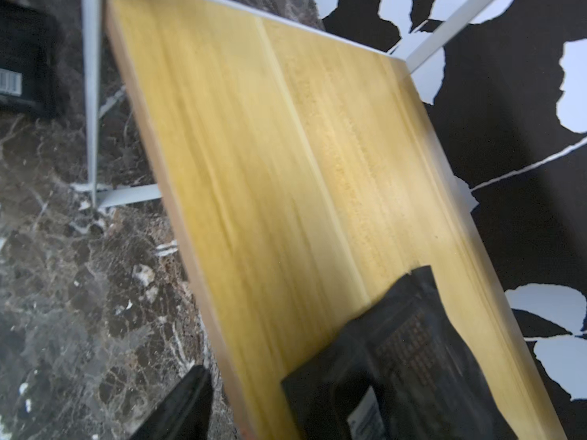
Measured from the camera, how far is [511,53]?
32.7cm

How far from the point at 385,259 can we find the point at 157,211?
191 mm

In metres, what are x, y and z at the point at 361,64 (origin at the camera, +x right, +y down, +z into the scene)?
(0.041, -0.087, 0.161)

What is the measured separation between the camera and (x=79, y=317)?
17.7 cm

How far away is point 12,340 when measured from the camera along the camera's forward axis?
0.156 m

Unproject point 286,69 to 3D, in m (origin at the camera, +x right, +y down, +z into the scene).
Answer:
(-0.003, -0.062, 0.117)

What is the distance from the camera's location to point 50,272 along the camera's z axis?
0.175 m

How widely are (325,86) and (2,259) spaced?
0.706 ft

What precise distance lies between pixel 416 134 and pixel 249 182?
0.139 m

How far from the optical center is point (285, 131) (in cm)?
10.6

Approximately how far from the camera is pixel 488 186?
1.203 feet

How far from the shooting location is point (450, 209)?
174 millimetres

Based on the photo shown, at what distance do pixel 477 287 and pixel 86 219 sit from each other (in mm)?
270

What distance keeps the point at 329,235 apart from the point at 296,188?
0.069ft

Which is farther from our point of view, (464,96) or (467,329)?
(464,96)

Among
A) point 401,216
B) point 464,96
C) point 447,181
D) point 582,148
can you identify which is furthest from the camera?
point 464,96

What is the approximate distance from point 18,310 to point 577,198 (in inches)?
20.52

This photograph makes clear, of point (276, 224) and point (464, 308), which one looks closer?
point (276, 224)

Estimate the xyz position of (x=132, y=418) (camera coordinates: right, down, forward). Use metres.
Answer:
(-0.108, 0.124, 0.177)

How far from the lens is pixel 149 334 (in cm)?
19.6

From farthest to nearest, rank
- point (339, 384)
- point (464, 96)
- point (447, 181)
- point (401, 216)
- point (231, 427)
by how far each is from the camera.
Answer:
point (464, 96) > point (231, 427) > point (447, 181) > point (401, 216) > point (339, 384)

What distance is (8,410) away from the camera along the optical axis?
148 mm

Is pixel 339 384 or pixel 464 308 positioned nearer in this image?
pixel 339 384
